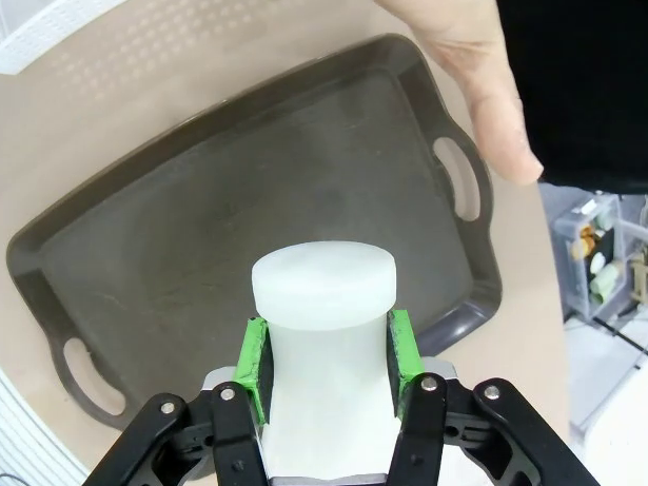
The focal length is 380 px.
Question: the depth at point (599, 324)? (in cm)
Answer: 147.5

Question: What's the z-distance of point (560, 427) from the camera? (in cm)
Answer: 50.3

Question: Range to point (617, 234)? (in cm)
Answer: 146.2

Question: I need the depth offset of point (544, 200) relative to point (315, 265), please. (in cm)
Answer: 135.2

Question: What distance is point (300, 423) from the camera at? (in cm)
Answer: 13.1

